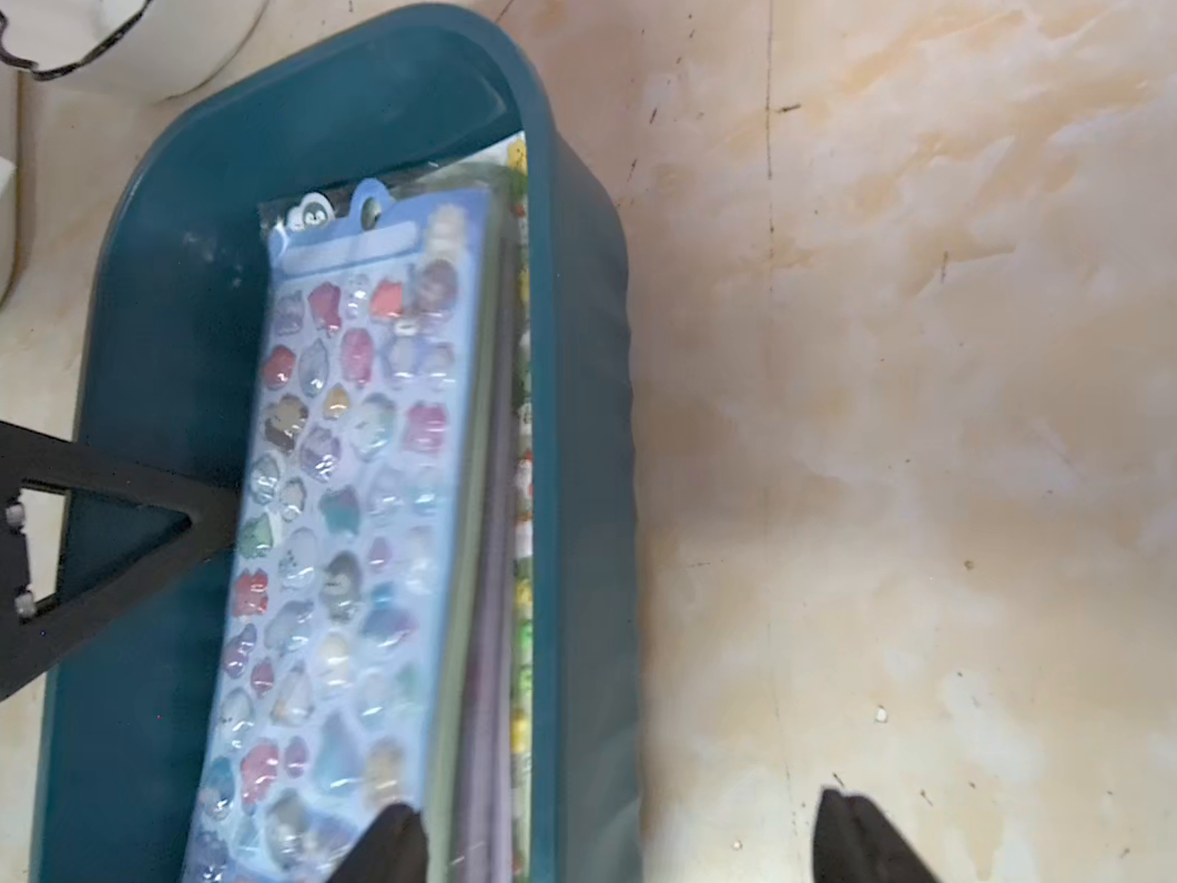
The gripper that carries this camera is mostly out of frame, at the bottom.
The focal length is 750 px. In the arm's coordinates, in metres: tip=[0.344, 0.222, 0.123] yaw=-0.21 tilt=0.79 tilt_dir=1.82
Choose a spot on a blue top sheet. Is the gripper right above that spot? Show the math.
Blue top sheet: at (334, 561)
Going straight down, the gripper lands at: (802, 734)
Offset right in the image ≈ -0.119 m
Offset up in the image ≈ 0.040 m
Image right, in the arm's axes = (cos(yaw), sin(yaw)) = (cos(-0.21), sin(-0.21)) = (0.978, -0.208)
Image up, in the arm's axes = (-sin(yaw), cos(yaw)) = (0.208, 0.978)
Move = offset right * image right + offset up * image up = -0.119 * (0.978, -0.208) + 0.040 * (0.208, 0.978) = (-0.108, 0.064) m
New position = tip + move = (0.344, 0.222) + (-0.108, 0.064) = (0.236, 0.286) m
Length of the move = sqrt((-0.108)^2 + 0.064^2) = 0.126 m
Lined up (within 0.02 m)? 0.126 >= 0.02, so no
